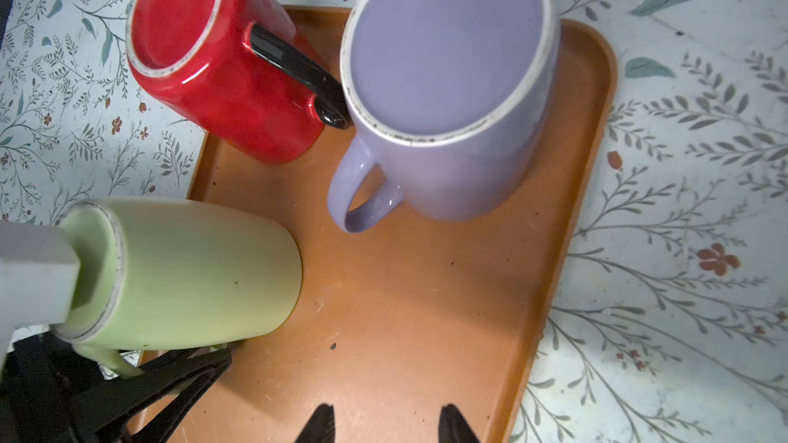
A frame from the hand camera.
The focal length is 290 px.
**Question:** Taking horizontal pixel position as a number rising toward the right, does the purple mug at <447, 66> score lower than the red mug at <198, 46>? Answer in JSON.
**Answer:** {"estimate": "no"}

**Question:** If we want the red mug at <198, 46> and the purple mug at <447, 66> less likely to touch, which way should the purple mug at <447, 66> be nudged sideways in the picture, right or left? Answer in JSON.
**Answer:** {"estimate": "right"}

